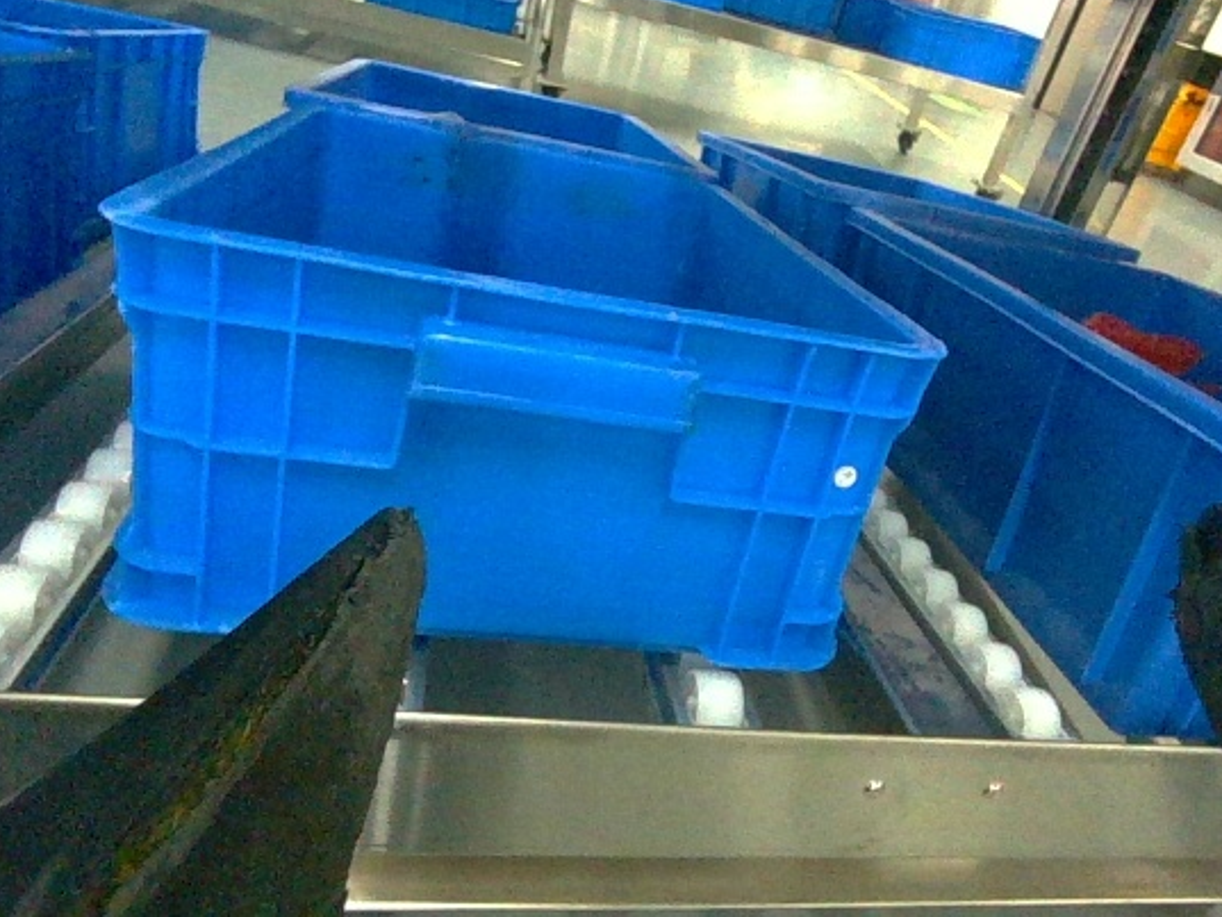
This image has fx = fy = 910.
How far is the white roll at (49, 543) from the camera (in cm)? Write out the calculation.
Physical size: about 2.8 cm
Edge pixels: (25, 532), (83, 559)
Size in the image = sqrt((83 - 25)^2 + (559 - 532)^2) = 64 px
Depth = focal length * physical size / size in the image = 910 * 2.8 / 64 = 39.8 cm
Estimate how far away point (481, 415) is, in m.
0.344
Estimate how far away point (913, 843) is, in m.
0.415
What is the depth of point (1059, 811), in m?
0.426
